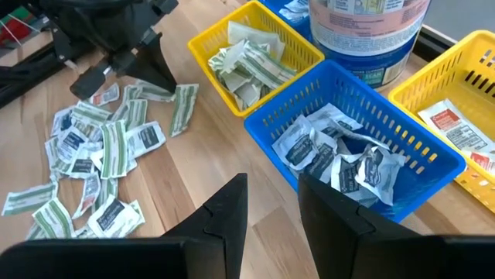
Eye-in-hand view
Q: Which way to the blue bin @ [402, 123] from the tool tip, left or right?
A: right
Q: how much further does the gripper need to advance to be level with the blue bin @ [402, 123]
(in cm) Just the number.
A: 10.9
